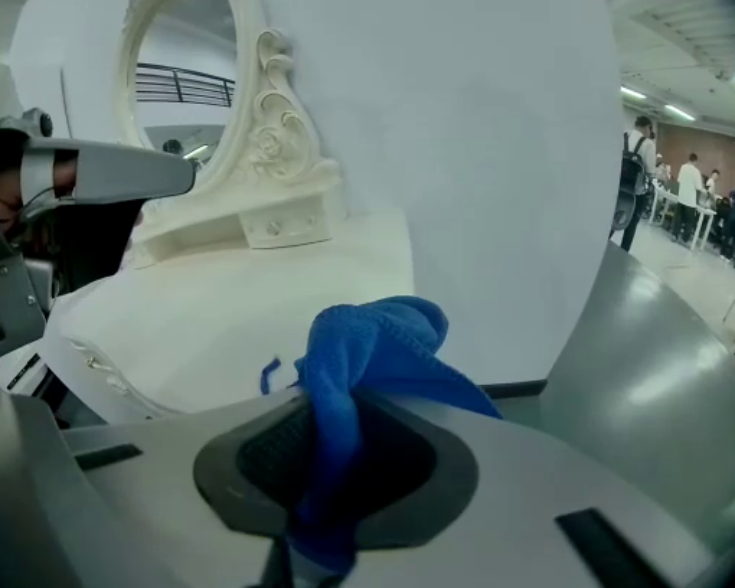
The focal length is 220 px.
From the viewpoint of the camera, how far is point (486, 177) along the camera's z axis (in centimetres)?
38.5

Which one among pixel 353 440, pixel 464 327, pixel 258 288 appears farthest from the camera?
pixel 464 327

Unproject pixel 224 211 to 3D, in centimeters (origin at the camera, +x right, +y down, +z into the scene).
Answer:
(-25.3, -14.6, 31.8)

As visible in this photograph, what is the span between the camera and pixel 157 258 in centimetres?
45.8

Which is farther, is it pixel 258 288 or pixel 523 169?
pixel 523 169

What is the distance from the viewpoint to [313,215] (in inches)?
12.75

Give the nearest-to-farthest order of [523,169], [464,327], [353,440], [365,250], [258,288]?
[353,440] → [258,288] → [365,250] → [523,169] → [464,327]

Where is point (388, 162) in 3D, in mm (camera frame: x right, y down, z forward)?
(47, -264, 393)

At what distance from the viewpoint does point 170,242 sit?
1.614 feet

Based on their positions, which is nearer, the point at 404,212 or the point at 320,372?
the point at 320,372

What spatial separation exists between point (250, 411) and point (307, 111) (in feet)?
1.635

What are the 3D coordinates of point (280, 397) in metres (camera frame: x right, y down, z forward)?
(-0.038, 0.047, 0.088)

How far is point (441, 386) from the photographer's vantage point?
0.108 metres

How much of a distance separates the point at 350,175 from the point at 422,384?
0.431 m

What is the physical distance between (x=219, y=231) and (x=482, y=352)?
2.649ft

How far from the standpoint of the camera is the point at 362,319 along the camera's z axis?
104mm

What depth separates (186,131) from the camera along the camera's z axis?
8.396 feet

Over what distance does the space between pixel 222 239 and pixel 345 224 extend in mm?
342

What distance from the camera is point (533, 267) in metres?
0.478

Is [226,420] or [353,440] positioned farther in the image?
[353,440]

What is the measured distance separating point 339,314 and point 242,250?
39.1 cm

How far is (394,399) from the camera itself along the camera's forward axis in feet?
0.307

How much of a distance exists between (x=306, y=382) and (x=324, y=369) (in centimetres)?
1.1
